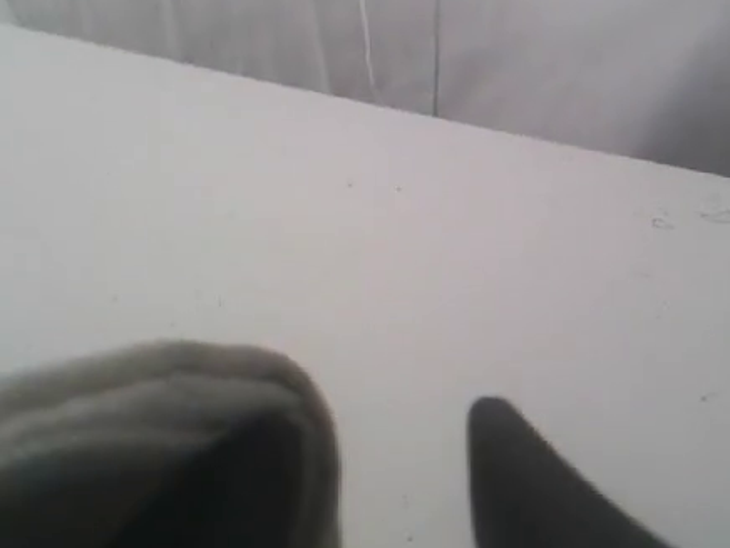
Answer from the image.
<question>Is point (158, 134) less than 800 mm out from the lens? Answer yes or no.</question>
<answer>Yes</answer>
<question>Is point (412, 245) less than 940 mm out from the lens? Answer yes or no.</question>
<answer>Yes</answer>
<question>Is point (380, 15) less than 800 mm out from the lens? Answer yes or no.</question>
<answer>Yes</answer>
